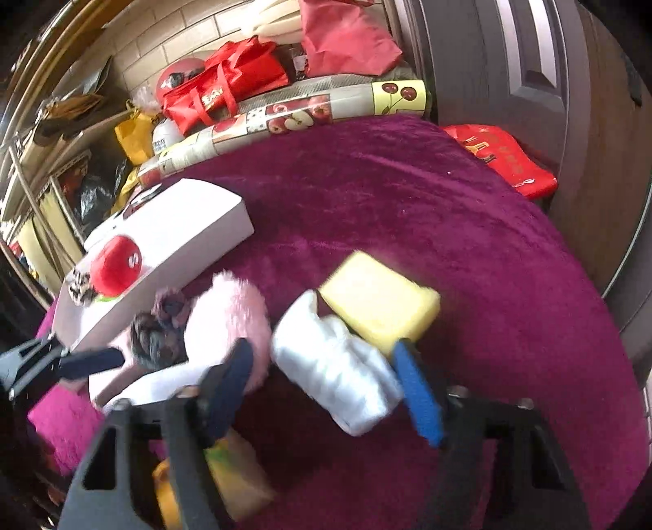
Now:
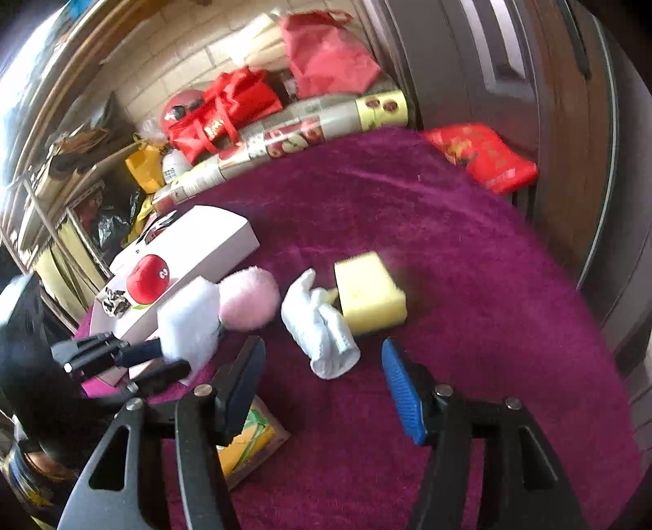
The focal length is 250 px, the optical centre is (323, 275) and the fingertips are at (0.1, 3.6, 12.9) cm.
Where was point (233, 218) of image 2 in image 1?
[225, 195]
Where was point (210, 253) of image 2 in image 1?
[195, 236]
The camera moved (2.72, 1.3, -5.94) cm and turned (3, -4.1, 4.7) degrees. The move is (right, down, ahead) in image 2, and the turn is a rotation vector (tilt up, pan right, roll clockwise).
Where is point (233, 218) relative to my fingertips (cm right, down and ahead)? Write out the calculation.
In image 1: (225, 195)
Lens distortion: small
Corrected for the turn = (225, 195) rotated by (-3, 4.1, -4.7) degrees = (241, 218)
Disparity in x = 241 - 233 = 8 px, too small to triangulate
Depth by eye ≈ 33.3 cm
Right of the camera ≈ -12.8 cm
Down from the camera ≈ -8.1 cm
Offset = (right, down, depth) - fingertips = (-12.8, -8.1, 33.3) - (0.1, 3.6, 12.9) = (-12.9, -11.7, 20.4) cm
Between the fingers? no
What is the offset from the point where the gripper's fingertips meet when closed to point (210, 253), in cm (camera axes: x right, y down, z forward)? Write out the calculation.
In image 1: (195, 236)
Lens distortion: too large to triangulate
Depth by eye ≈ 27.8 cm
Right of the camera ≈ -13.5 cm
Down from the camera ≈ -2.6 cm
Offset = (right, down, depth) - fingertips = (-13.5, -2.6, 27.8) - (0.1, 3.6, 12.9) = (-13.6, -6.2, 14.9) cm
Between the fingers? no
